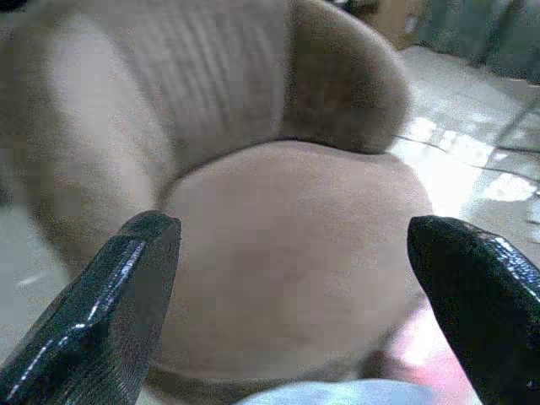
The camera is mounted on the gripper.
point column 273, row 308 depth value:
0.500 metres.
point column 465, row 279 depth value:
0.077 metres.
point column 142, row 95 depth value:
0.606 metres.
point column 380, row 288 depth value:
0.540 metres.
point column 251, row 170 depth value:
0.766 metres.
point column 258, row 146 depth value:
0.845 metres.
